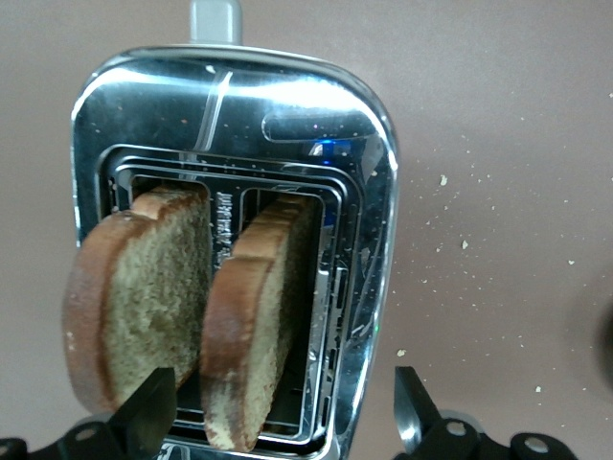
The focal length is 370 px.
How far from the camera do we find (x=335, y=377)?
18.8 cm

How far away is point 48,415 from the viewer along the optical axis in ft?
1.53

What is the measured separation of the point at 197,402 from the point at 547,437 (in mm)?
174

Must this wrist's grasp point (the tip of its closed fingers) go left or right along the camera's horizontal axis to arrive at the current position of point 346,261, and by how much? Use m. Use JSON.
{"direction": "right", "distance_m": 0.027}

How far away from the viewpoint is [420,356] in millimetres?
389

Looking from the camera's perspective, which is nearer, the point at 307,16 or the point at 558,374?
the point at 307,16

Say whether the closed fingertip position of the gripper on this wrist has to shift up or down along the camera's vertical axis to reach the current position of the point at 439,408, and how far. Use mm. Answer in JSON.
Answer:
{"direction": "down", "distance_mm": 131}

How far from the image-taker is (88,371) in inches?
5.57

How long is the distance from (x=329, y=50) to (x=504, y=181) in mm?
188

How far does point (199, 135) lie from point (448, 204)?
0.821 ft

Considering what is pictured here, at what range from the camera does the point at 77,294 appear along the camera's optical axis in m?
0.14

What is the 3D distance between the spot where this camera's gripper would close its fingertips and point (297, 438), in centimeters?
6.7

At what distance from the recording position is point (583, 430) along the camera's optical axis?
401 millimetres

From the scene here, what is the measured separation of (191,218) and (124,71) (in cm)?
6.9

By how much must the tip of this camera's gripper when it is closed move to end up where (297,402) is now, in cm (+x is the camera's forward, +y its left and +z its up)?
(4.1, -0.4, -3.1)

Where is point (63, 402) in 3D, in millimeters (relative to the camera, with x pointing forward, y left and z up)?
(458, 306, -210)

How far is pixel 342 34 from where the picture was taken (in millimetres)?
298

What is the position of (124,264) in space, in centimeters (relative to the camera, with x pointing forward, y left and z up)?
(14.3, 7.2, -1.2)

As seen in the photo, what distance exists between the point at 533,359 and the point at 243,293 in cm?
36.6

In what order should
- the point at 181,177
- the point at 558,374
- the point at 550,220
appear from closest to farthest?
the point at 181,177 → the point at 550,220 → the point at 558,374

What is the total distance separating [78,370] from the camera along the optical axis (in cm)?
14.2

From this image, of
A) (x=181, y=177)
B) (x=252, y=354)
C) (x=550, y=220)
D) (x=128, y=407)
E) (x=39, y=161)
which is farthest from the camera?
(x=39, y=161)

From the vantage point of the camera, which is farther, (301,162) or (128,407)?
(301,162)

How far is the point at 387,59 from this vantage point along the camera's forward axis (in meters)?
0.30

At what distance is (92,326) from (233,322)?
52mm

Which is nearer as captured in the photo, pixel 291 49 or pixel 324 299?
pixel 324 299

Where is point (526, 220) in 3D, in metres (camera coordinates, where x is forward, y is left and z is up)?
(0.333, -0.196, 0.012)
